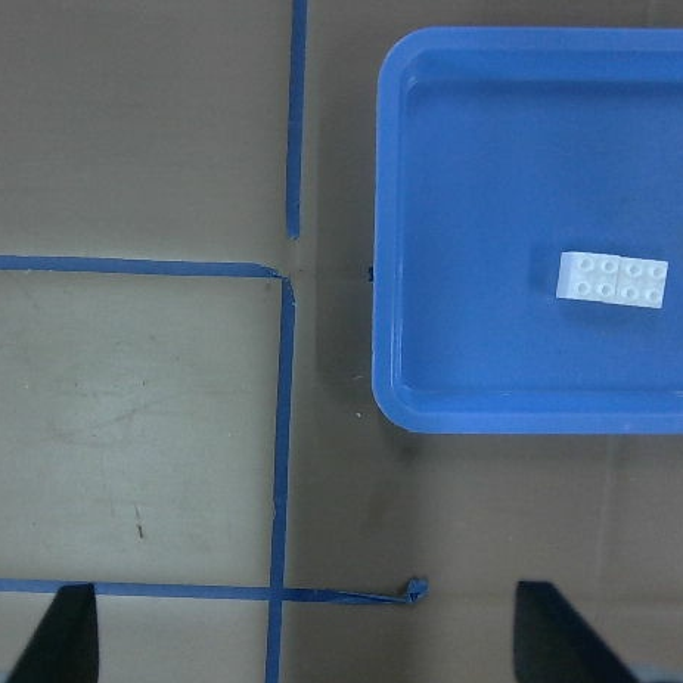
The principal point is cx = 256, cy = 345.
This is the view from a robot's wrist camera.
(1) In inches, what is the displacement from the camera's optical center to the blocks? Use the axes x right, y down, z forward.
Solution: (9.6, -1.8, 18.2)
